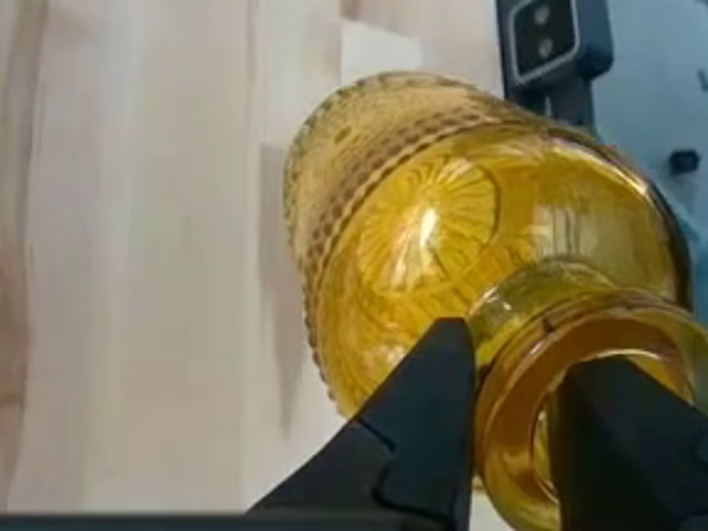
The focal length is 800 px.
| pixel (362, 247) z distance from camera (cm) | 11.9 |
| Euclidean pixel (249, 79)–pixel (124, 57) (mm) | 50 |
